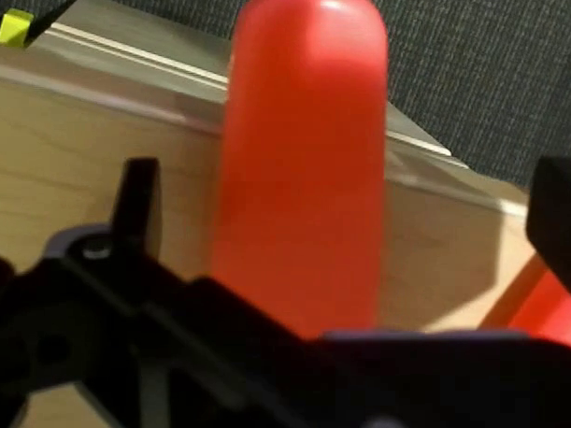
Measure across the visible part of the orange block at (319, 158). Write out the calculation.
True size ≈ 3.9 cm
Edge pixels: (220, 151), (385, 164)
Size in pixels = √((385 - 220)² + (164 - 151)²) = 166 px
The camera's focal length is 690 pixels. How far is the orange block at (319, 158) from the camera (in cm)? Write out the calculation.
Depth = focal length · true size / size in pixels = 690 · 3.9 / 166 = 16.2 cm
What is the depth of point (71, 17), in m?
0.65
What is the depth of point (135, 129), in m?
0.17
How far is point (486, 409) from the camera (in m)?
0.08
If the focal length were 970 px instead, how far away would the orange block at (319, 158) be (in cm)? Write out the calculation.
Depth = focal length · true size / size in pixels = 970 · 3.9 / 166 = 22.8 cm
